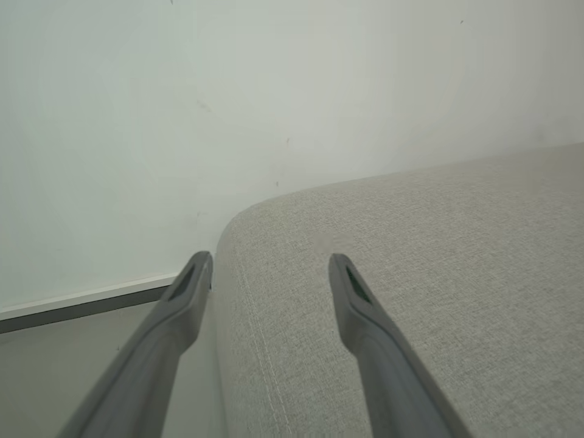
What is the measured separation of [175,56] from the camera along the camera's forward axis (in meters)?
0.505

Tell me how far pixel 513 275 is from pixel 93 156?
25.12 inches

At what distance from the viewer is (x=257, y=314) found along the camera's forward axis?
25.5cm

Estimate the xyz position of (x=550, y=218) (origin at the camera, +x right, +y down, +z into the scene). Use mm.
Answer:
(250, -1, 293)

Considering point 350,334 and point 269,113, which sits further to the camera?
point 269,113

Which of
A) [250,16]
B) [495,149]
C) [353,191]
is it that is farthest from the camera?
[495,149]

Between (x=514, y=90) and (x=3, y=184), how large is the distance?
112.5 centimetres

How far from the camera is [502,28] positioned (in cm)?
66.3

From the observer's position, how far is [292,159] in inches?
26.03

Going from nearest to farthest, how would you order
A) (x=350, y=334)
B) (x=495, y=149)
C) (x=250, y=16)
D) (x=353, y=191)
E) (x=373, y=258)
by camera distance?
(x=350, y=334) < (x=373, y=258) < (x=353, y=191) < (x=250, y=16) < (x=495, y=149)

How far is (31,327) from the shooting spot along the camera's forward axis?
2.052 ft

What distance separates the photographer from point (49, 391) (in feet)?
1.634

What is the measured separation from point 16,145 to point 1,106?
0.065m

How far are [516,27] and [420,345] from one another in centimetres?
80.1

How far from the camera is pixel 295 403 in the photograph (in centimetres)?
18.2

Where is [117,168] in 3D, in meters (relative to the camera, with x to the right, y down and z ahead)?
(-0.337, -0.097, 0.554)

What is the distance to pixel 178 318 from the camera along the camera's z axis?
0.077m

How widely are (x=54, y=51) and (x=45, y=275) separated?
451mm

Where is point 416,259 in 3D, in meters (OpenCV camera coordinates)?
(0.107, 0.035, 0.261)

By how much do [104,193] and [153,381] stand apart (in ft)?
2.016

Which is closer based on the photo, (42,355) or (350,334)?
(350,334)

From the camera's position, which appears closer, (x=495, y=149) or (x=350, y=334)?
(x=350, y=334)

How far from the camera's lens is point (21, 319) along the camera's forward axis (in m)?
0.619
